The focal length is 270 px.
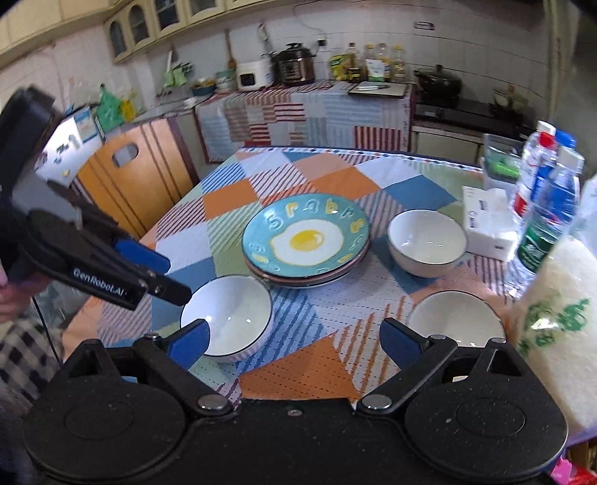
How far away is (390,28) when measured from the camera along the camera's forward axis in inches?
44.54

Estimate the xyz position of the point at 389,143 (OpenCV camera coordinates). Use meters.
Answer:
(0.491, -0.600, 1.287)

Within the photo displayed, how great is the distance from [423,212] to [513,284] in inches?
7.21

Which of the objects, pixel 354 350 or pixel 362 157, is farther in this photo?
pixel 362 157

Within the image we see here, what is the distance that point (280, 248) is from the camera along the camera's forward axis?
0.435 meters

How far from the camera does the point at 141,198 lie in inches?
29.23

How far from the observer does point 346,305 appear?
1.206 feet

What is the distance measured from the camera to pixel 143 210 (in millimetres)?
755

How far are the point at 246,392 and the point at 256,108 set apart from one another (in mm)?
1551

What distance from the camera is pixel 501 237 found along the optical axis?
1.126 feet

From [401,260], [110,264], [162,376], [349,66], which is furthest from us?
[349,66]

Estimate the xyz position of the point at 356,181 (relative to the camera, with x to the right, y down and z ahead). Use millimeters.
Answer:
(138, -171, 585)

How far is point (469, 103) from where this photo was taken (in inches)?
45.69

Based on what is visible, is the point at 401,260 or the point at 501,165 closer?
the point at 401,260

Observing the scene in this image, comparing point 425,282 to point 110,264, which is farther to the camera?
point 425,282

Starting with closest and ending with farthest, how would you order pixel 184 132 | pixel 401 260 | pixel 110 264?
1. pixel 110 264
2. pixel 401 260
3. pixel 184 132

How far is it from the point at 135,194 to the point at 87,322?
0.448 meters

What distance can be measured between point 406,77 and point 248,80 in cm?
97.5

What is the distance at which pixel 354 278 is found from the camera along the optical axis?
1.308 ft

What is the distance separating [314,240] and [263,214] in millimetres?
103

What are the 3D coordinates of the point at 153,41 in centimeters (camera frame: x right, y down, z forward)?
(-106.6, -166.0, 141.9)

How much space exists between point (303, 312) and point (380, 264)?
139 millimetres

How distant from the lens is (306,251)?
422mm
